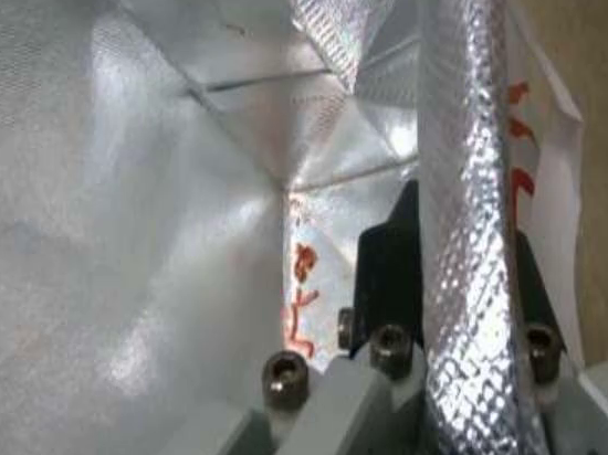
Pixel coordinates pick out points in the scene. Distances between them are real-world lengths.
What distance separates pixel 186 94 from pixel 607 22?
85.6cm

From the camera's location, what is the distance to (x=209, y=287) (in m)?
0.314

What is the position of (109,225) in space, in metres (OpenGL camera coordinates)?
(-0.092, 0.001, -0.276)

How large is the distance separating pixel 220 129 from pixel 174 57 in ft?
0.156

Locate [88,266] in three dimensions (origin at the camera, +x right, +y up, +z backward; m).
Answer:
(-0.098, -0.013, -0.268)

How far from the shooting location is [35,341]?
24.7cm

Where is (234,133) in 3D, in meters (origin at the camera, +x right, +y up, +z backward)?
(-0.040, 0.042, -0.327)

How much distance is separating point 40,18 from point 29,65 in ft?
0.052

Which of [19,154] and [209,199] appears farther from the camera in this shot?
[209,199]

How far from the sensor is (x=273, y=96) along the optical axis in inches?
11.82

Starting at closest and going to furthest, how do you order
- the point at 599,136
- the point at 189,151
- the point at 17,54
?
1. the point at 17,54
2. the point at 189,151
3. the point at 599,136

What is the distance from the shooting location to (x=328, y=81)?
286mm

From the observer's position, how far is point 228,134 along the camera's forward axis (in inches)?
12.89

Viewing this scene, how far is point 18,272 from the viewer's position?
247 mm

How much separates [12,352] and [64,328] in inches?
0.86

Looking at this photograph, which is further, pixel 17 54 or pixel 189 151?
pixel 189 151

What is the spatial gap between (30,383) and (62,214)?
5.6cm

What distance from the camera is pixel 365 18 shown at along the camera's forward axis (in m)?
0.248

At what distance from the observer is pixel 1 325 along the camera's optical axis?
0.238 metres

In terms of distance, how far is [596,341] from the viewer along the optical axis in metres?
0.627

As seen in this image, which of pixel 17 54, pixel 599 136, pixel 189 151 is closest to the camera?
pixel 17 54

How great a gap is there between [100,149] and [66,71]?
0.100ft

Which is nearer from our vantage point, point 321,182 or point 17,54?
point 17,54
